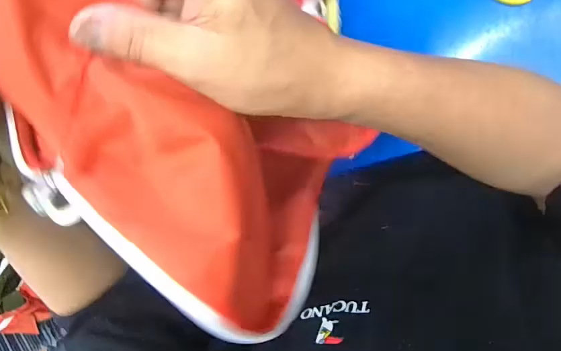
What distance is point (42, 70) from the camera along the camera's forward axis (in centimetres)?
15.4

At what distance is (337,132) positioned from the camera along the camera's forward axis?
0.328m

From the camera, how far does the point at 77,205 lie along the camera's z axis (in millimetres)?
183

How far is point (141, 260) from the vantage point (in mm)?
179

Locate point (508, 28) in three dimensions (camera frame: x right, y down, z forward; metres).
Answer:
(0.253, -0.155, 0.386)

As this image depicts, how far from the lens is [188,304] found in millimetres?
182

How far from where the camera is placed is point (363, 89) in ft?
0.658

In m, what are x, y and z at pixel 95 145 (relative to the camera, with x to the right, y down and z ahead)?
(-0.087, -0.012, 0.180)

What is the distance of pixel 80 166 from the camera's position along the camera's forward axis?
0.184 meters

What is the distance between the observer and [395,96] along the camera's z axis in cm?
20.6

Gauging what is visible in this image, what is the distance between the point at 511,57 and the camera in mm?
394
